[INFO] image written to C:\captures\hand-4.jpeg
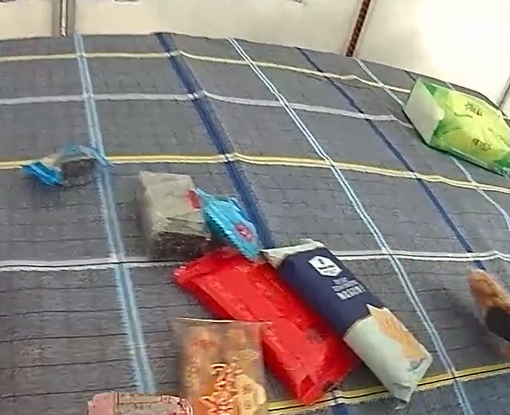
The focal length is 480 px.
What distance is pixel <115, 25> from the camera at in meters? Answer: 0.692 meters
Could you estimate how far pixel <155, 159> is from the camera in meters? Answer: 0.378 meters
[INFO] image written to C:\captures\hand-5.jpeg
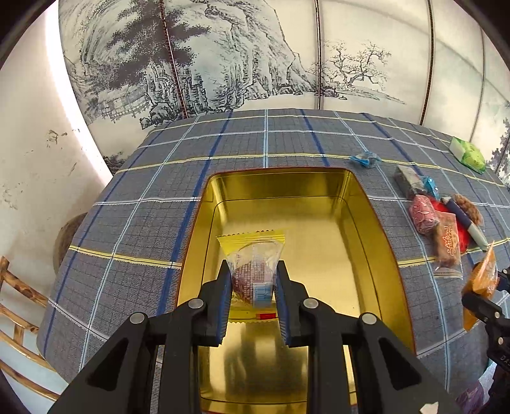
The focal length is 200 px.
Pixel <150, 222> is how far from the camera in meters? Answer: 0.255 meters
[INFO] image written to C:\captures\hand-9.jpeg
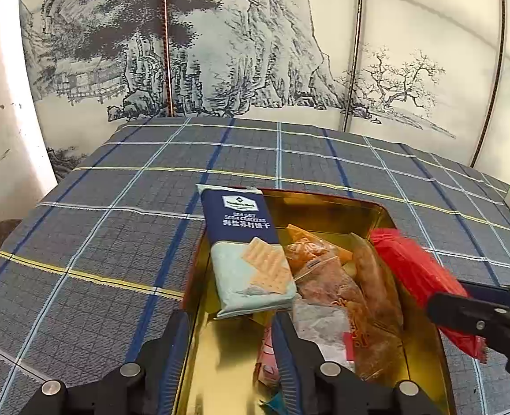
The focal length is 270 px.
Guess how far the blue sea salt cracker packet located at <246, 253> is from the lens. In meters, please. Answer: 0.186 meters
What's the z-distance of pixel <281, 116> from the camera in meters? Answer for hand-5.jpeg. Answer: 0.471 meters
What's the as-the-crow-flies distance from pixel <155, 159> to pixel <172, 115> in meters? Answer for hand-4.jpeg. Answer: 0.078 meters
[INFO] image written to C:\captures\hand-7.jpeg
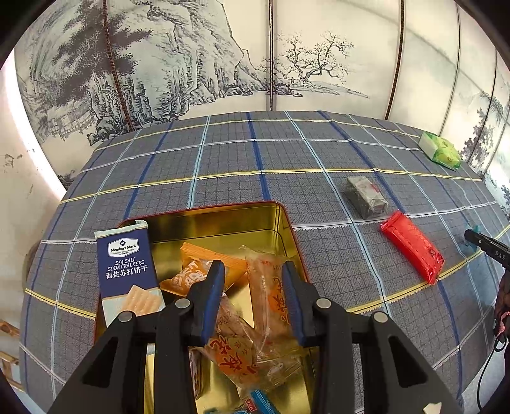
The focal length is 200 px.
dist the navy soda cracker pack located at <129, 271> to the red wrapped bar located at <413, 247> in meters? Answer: 0.308 meters
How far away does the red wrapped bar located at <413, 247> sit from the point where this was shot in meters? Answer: 0.186 meters
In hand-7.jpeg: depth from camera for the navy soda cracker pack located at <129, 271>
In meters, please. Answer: 0.133 meters
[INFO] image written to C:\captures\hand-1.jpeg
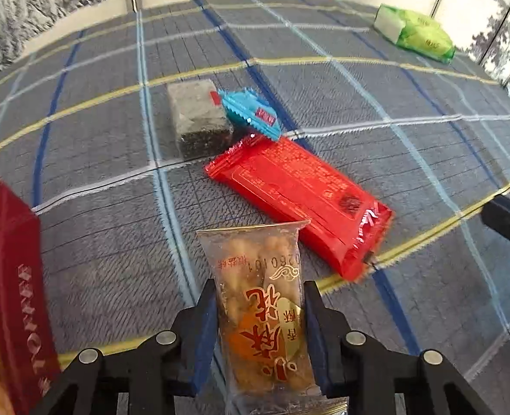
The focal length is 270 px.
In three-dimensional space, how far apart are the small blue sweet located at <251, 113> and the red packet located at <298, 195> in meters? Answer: 0.059 meters
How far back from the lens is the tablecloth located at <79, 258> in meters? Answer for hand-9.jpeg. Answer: 0.237 meters
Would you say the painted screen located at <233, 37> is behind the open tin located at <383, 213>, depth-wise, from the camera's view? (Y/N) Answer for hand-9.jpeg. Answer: Y
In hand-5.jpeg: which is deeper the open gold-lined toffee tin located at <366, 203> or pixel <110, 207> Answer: pixel <110, 207>
